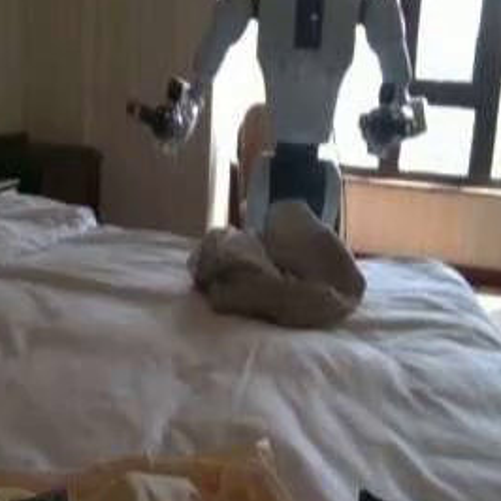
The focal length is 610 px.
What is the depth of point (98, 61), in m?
3.55
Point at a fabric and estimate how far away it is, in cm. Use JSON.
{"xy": [2, 332], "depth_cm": 98.4}
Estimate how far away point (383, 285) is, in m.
1.34
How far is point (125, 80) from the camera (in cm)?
353.1
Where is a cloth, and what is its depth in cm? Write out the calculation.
Pixel: (243, 283)
Edge pixels: (211, 303), (345, 246)
Span in pixels = sqrt((345 - 211)^2 + (303 - 246)^2) = 146 px
Real span ≈ 28.7 cm
Depth = focal length * real span / span in pixels = 610 * 28.7 / 146 = 119.9 cm
